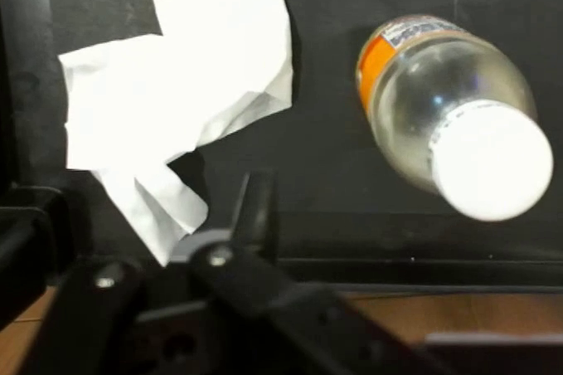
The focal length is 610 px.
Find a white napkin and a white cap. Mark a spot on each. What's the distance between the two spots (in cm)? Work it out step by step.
White napkin: at (171, 89), depth ≈ 30.6 cm
White cap: at (492, 151), depth ≈ 17.6 cm
Gap in the image plane ≈ 13.0 cm
Depth gap = 30.6 − 17.6 = 13.0 cm
Straight-line distance = √(gap in the image plane² + depth gap²) = √(13.0² + 13.0²) = 18.4 cm
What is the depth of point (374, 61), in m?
0.264
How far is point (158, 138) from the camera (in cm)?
31.2
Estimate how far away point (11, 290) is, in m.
0.283
